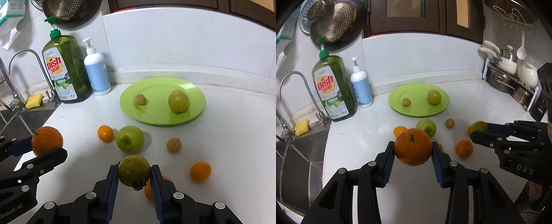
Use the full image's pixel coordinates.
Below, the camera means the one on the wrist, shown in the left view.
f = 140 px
1. So is the white pump bottle located at (97, 75) further from the camera than 80 cm, would you say? Answer yes or no.
no
2. What's the camera depth reading for the dish soap bottle located at (66, 68), in centimetres?
It's roughly 35.4 cm from the lens.
3. How far off is the small brownish fruit located at (140, 99) from the green apple located at (130, 139), in centimetres?
14.2 cm
4. Taking the green apple located at (130, 139) as the reference, how far behind it is the small brownish fruit located at (140, 99) in depth, in centimetres?
It's 11.8 cm deeper.
